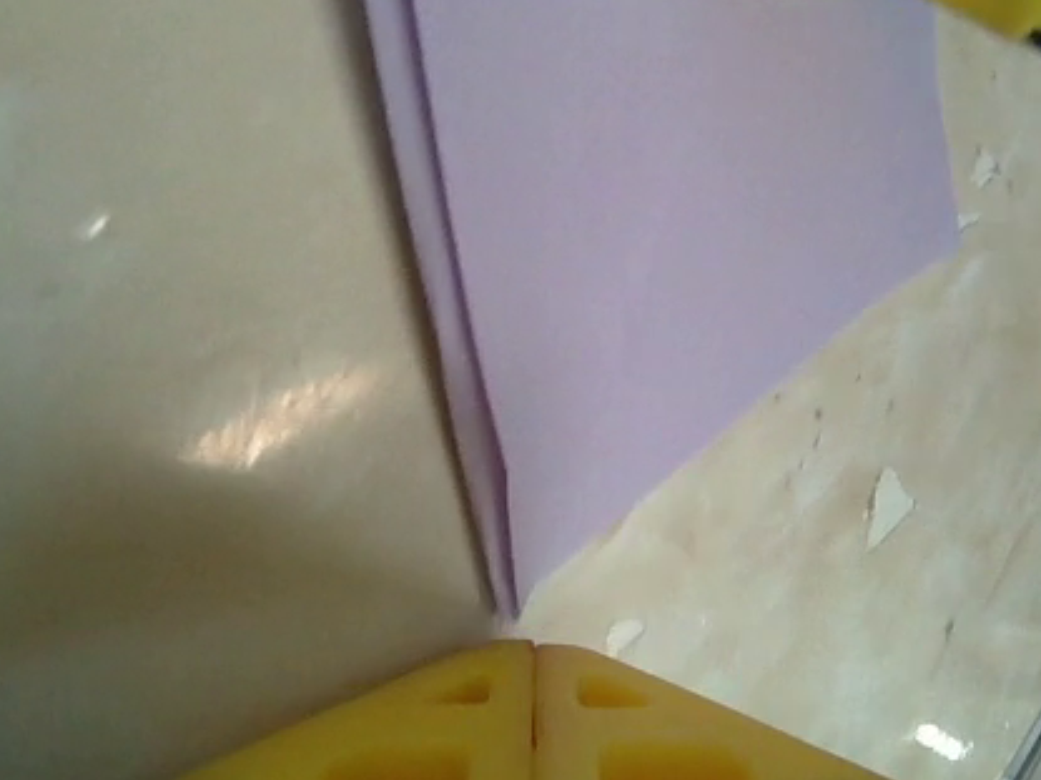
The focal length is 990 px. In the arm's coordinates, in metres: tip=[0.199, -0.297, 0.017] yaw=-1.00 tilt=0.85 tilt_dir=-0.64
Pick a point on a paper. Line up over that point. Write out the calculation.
Paper: at (668, 116)
Going straight down, the gripper lands at: (506, 683)
Offset right in the picture ≈ 0.021 m
Offset up in the picture ≈ 0.055 m
Picture right, in the arm's axes = (cos(yaw), sin(yaw)) = (cos(-1.00), sin(-1.00)) = (0.540, -0.841)
Picture up, in the arm's axes = (-sin(yaw), cos(yaw)) = (0.841, 0.540)
Move = offset right × picture right + offset up × picture up = 0.021 × (0.540, -0.841) + 0.055 × (0.841, 0.540) = (0.058, 0.012) m
Goal = tip + move = (0.199, -0.297) + (0.058, 0.012) = (0.257, -0.285) m
Length of the move = √(0.058² + 0.012²) = 0.059 m
Lined up to begin with (within 0.02 m)? 0.059 ≥ 0.02, so no
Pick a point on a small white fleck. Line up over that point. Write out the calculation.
Small white fleck: at (623, 630)
Going straight down, the gripper lands at: (506, 683)
Offset right in the picture ≈ 0.018 m
Offset up in the picture ≈ -0.001 m
Picture right, in the arm's axes = (cos(yaw), sin(yaw)) = (cos(-1.00), sin(-1.00)) = (0.540, -0.841)
Picture up, in the arm's axes = (-sin(yaw), cos(yaw)) = (0.841, 0.540)
Move = offset right × picture right + offset up × picture up = 0.018 × (0.540, -0.841) + (-0.001) × (0.841, 0.540) = (0.009, -0.016) m
Goal = tip + move = (0.199, -0.297) + (0.009, -0.016) = (0.208, -0.313) m
Length of the move = √(0.009² + (-0.016)²) = 0.018 m
Lined up to begin with (within 0.02 m)? 0.018 < 0.02, so yes
